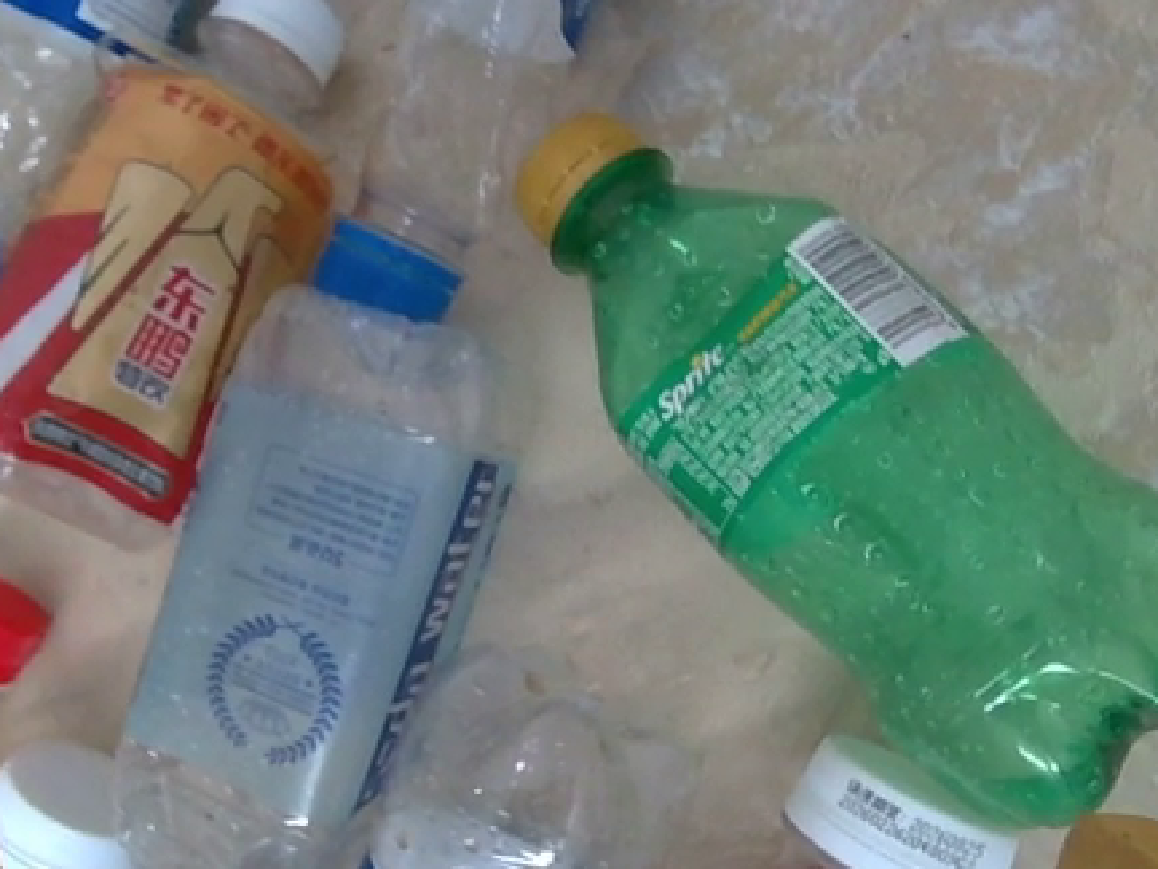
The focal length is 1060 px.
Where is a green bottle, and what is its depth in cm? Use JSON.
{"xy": [1025, 607], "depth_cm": 16.1}
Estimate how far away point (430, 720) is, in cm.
20.0
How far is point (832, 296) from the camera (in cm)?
18.0
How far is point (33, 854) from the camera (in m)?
0.233
